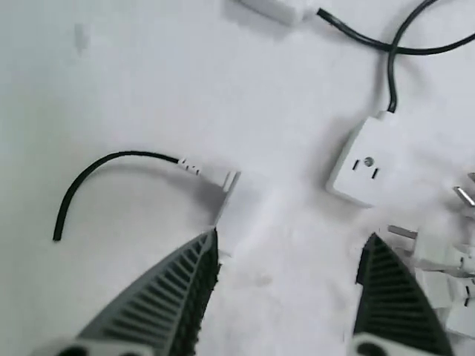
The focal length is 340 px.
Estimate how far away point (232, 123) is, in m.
0.204
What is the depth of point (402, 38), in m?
0.203
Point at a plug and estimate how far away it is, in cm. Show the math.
Pixel: (364, 168)
Endpoints: (350, 201), (390, 113)
Size in the image = √((390 − 350)² + (201 − 113)²) = 97 px
Real size ≈ 5.4 cm
Distance from the camera = focal length × real size / size in the image = 340 × 5.4 / 97 = 18.9 cm
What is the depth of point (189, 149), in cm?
20.9
